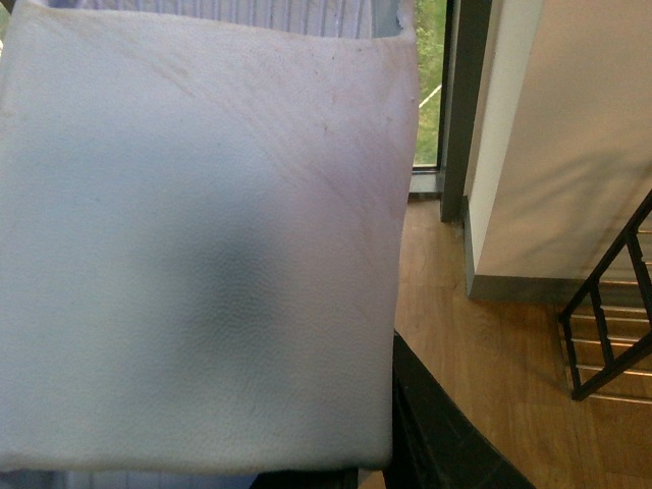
Question: distance from camera to the surface at (248, 98)?
Answer: roughly 6.7 centimeters

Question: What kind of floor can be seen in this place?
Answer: It is a brown floor with a wood-plank look.

Question: What is the depth value of the surface at (260, 341)?
Answer: roughly 6.3 centimeters

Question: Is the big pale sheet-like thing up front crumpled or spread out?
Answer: It is spread out fairly flat, with only faint creases.

Question: Depth comparison between the surface at (489, 179) and the point located at (203, 233): which is farther?
Answer: the surface at (489, 179)

Question: The surface at (329, 70) — depth?
Answer: roughly 6.9 centimeters

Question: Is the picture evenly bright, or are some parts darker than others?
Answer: It is uneven, with a bright view through the glass and a dim, shadowy floor.

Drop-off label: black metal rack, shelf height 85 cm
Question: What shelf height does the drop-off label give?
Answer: 85 cm

